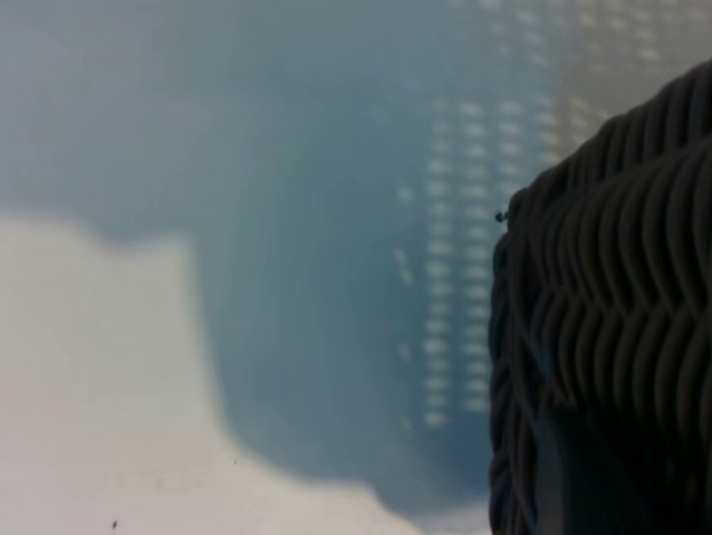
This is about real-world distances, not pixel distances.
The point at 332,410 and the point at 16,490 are five centimetres apart.
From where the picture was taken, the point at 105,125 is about ten centimetres away.
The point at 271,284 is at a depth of eleven centimetres.
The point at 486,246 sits twelve centimetres from the camera.
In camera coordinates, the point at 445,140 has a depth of twelve centimetres.
